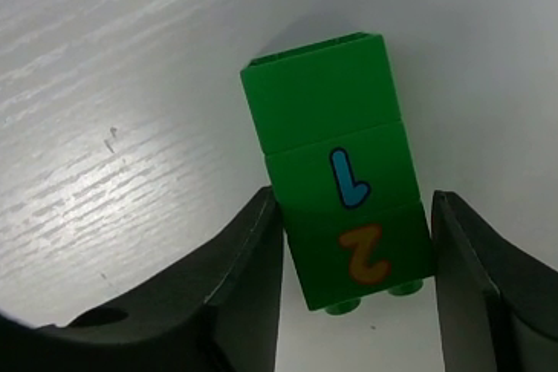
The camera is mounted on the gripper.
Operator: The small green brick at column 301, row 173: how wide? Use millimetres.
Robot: 19
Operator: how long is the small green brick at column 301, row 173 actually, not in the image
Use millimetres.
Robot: 30
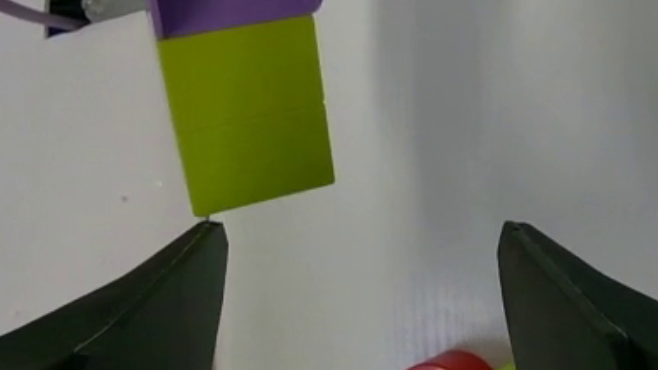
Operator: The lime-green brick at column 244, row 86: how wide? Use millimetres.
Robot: 30
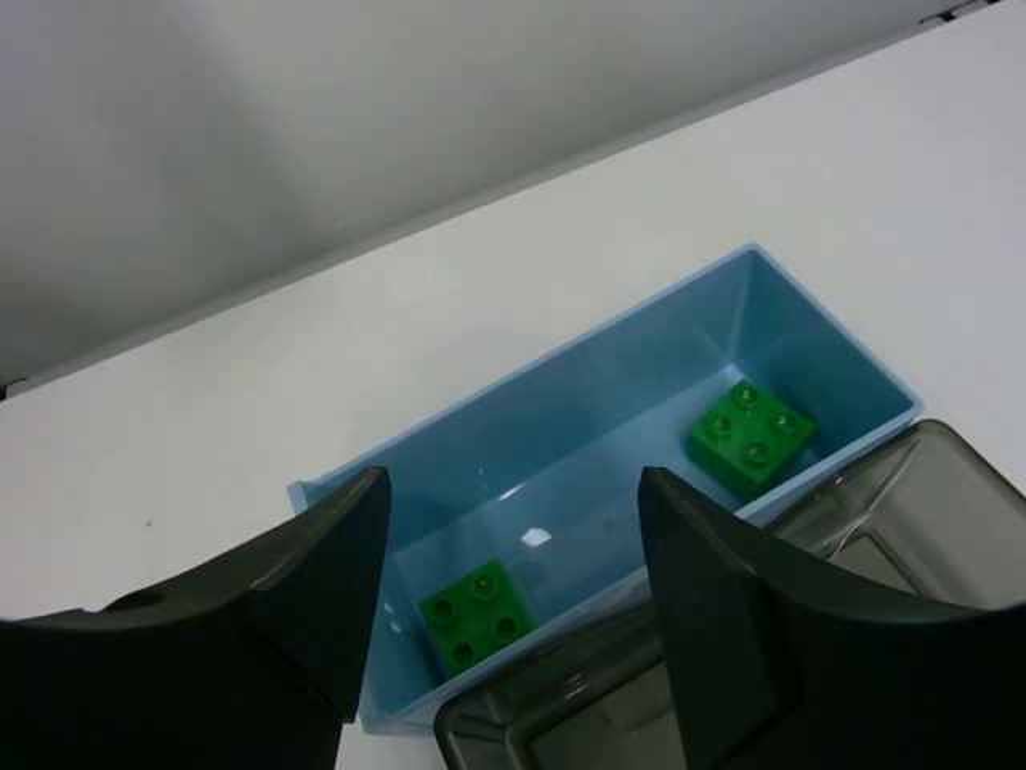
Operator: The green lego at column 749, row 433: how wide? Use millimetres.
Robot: 32
